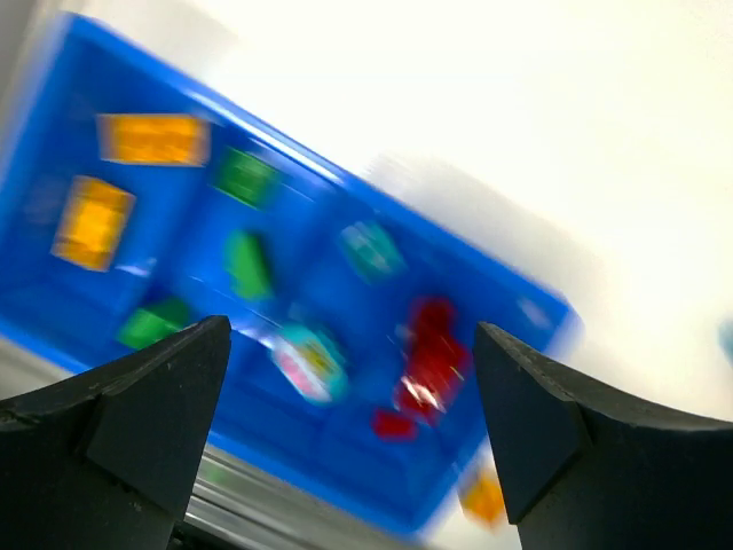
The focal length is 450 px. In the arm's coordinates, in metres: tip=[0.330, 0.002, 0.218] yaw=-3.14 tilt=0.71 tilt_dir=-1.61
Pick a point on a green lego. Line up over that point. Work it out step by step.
Green lego: at (156, 321)
Going straight down, the gripper lands at: (351, 256)
Offset right in the image ≈ -0.137 m
Offset up in the image ≈ -0.043 m
Image right, in the arm's axes = (cos(yaw), sin(yaw)) = (cos(-3.14), sin(-3.14)) = (-1.000, -0.002)
Image up, in the arm's axes = (-sin(yaw), cos(yaw)) = (0.002, -1.000)
Move = offset right × image right + offset up × image up = -0.137 × (-1.000, -0.002) + (-0.043) × (0.002, -1.000) = (0.137, 0.043) m
New position = tip + move = (0.330, 0.002) + (0.137, 0.043) = (0.467, 0.045) m
Distance to move = √(0.137² + 0.043²) = 0.144 m
Already lined up (within 0.02 m)? 0.144 ≥ 0.02, so no
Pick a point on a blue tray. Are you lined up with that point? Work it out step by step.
Blue tray: at (64, 312)
Going straight down, the gripper lands at: (351, 256)
Offset right in the image ≈ -0.206 m
Offset up in the image ≈ -0.039 m
Image right, in the arm's axes = (cos(yaw), sin(yaw)) = (cos(-3.14), sin(-3.14)) = (-1.000, -0.002)
Image up, in the arm's axes = (-sin(yaw), cos(yaw)) = (0.002, -1.000)
Move = offset right × image right + offset up × image up = -0.206 × (-1.000, -0.002) + (-0.039) × (0.002, -1.000) = (0.206, 0.039) m
New position = tip + move = (0.330, 0.002) + (0.206, 0.039) = (0.536, 0.041) m
Distance to move = √(0.206² + 0.039²) = 0.210 m
Lined up (within 0.02 m)? 0.210 ≥ 0.02, so no
